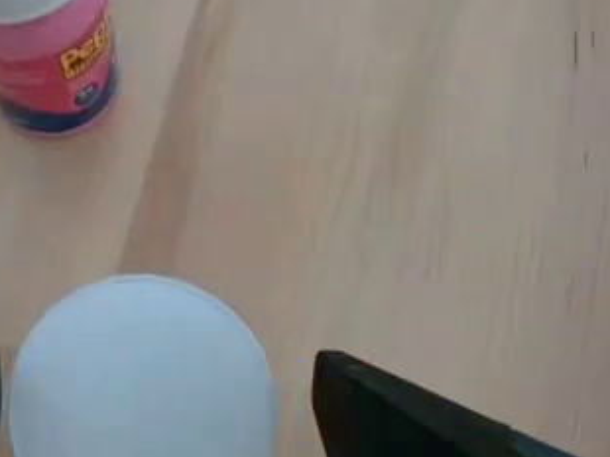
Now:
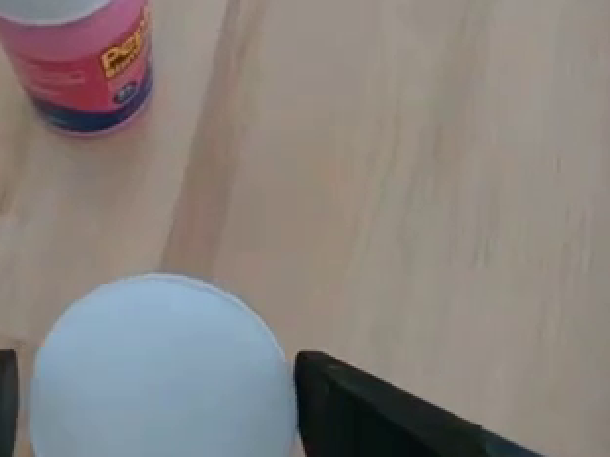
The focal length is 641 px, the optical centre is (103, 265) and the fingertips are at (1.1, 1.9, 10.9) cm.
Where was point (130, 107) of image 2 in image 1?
[93, 108]
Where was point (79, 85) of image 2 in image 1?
[39, 85]
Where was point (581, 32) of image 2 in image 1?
[539, 51]
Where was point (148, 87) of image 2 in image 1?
[112, 89]
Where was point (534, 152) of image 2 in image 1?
[489, 166]
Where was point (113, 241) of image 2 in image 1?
[73, 240]
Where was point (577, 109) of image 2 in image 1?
[533, 126]
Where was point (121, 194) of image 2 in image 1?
[83, 194]
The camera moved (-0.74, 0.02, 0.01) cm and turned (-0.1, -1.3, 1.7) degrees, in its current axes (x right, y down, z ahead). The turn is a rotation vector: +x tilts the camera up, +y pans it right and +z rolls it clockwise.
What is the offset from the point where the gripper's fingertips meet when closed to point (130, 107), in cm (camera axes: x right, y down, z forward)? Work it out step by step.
Same point in image 1: (93, 108)
Lens distortion: small
With the camera's turn undone = (93, 108) rotated by (0.1, 1.3, -1.7) degrees = (103, 107)
Shift in x = 103 - 130 = -27 px
Pixels from centre = 103 - 103 = 0 px
Depth = (focal length * move right - pixels from centre * move ahead) / shift = (641 * (-0.74) - 0 * 0.01) / (-27) = (-474.34 - 0) / (-27) = -474.34 / (-27) = 17.6 cm
Right of the camera = (x - centre x) * depth / focal length = (130 - 103) * 17.6 / 641 = 0.7 cm
Down from the camera = (y - centre y) * depth / focal length = (107 - 265) * 17.6 / 641 = -4.3 cm
From the fingertips = (right, down, depth) - fingertips = (0.7, -4.3, 17.6) - (1.1, 1.9, 10.9) = (-0.4, -6.2, 6.7) cm
Between the fingers? no
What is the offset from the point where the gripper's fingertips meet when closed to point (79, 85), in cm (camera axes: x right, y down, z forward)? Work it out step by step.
Same point in image 1: (39, 85)
Lens distortion: small
With the camera's turn undone = (39, 85) rotated by (0.1, 1.3, -1.7) degrees = (48, 86)
Shift in x = 48 - 79 = -31 px
Pixels from centre = 48 - 103 = -55 px
Depth = (focal length * move right - pixels from centre * move ahead) / shift = (641 * (-0.74) - (-55) * 0.01) / (-31) = (-474.34 - (-0.55)) / (-31) = -473.79 / (-31) = 15.3 cm
Right of the camera = (x - centre x) * depth / focal length = (79 - 103) * 15.3 / 641 = -0.6 cm
Down from the camera = (y - centre y) * depth / focal length = (85 - 265) * 15.3 / 641 = -4.3 cm
From the fingertips = (right, down, depth) - fingertips = (-0.6, -4.3, 15.3) - (1.1, 1.9, 10.9) = (-1.7, -6.2, 4.4) cm
Between the fingers? no
